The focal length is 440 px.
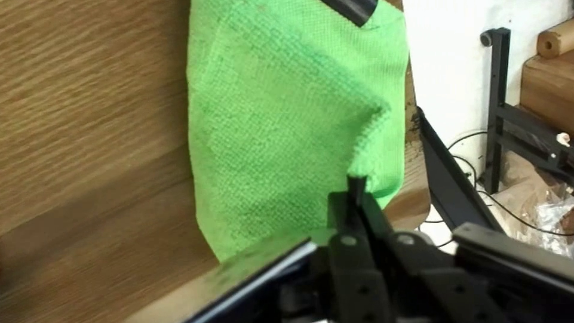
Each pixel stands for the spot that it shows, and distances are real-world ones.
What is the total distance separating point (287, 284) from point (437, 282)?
0.122 ft

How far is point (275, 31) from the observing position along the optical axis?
0.191 meters

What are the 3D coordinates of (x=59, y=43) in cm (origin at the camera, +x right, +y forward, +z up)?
(-10.9, 21.1, 5.6)

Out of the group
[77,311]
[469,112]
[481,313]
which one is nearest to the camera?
[481,313]

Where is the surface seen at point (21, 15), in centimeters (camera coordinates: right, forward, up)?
(-12.0, 20.1, 6.6)

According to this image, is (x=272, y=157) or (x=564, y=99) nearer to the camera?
(x=272, y=157)

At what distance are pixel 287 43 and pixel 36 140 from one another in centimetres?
14.2

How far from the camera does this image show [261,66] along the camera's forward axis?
195 mm

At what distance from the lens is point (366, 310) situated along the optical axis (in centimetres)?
8.9

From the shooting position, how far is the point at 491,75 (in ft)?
3.933

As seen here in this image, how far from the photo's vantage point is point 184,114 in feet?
0.820

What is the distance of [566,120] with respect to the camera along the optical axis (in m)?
1.115

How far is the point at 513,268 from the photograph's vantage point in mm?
112

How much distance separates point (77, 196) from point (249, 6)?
0.148m

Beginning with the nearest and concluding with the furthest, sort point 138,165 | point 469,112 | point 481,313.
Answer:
point 481,313
point 138,165
point 469,112

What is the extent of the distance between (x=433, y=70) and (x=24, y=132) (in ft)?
3.547

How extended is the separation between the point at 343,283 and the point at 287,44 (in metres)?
0.122

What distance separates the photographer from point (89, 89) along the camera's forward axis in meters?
0.226

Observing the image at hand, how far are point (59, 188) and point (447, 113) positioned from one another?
3.768 feet

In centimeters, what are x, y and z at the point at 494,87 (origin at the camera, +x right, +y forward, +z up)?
(56.0, 119.3, 19.9)

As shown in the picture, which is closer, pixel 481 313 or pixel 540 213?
pixel 481 313

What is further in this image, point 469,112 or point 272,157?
point 469,112

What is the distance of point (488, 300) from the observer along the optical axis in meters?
0.093
